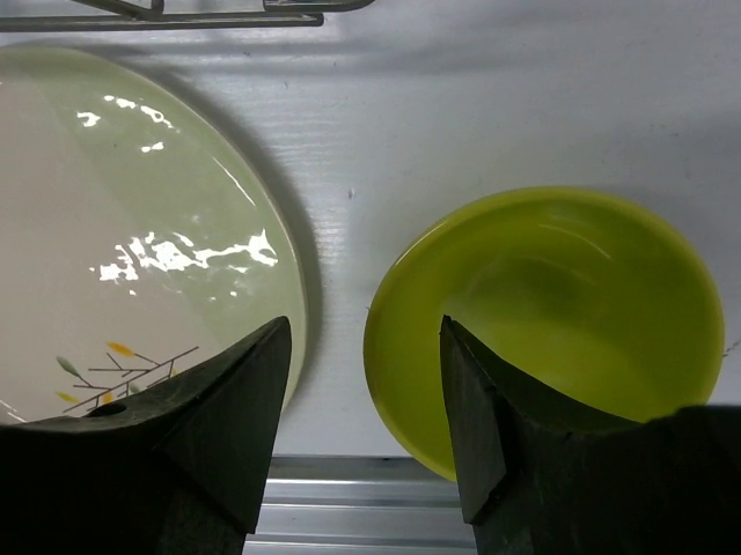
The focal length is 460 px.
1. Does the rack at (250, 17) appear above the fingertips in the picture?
Yes.
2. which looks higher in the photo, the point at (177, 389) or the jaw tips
The jaw tips are higher in the photo.
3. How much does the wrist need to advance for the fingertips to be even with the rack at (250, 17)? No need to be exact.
10 cm from the fingertips.
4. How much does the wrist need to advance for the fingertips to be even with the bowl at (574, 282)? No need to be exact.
3 cm from the fingertips.
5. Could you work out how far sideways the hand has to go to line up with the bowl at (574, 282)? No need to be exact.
Best guess: 8 cm to the right.
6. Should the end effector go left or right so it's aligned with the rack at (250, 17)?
Confirmed: left.
